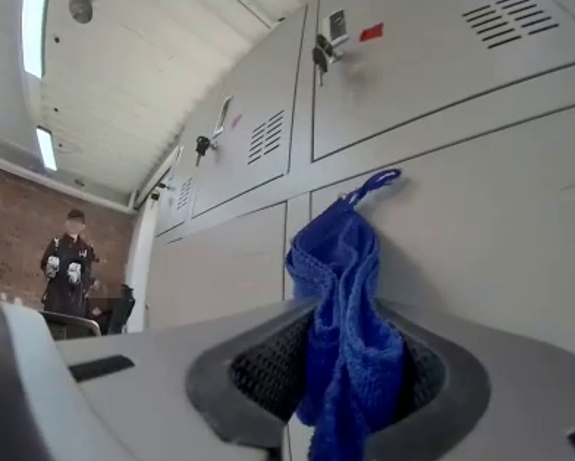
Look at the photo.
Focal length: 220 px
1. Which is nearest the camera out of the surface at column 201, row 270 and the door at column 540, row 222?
Going with the door at column 540, row 222.
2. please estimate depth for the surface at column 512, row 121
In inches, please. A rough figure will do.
Somewhere near 3 inches.
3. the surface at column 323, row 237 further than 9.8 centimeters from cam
yes
